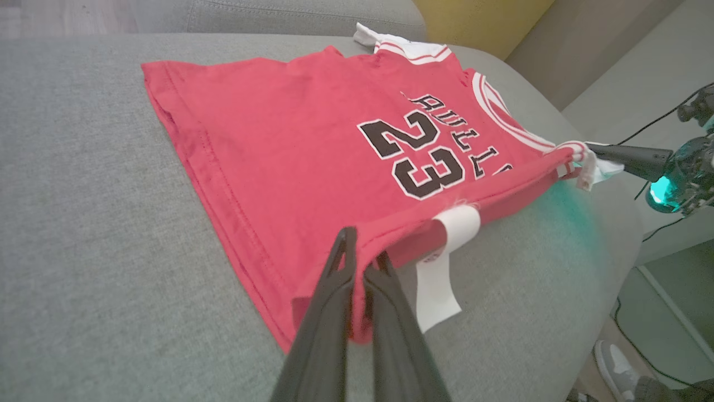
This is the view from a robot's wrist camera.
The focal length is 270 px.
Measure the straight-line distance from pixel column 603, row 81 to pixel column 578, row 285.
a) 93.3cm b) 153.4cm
a
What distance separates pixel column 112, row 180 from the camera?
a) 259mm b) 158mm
b
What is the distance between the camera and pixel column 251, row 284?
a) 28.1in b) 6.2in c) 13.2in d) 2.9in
b
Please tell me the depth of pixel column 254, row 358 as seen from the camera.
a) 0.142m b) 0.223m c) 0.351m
a
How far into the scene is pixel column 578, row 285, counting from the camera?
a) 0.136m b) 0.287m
b
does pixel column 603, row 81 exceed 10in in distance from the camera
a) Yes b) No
a
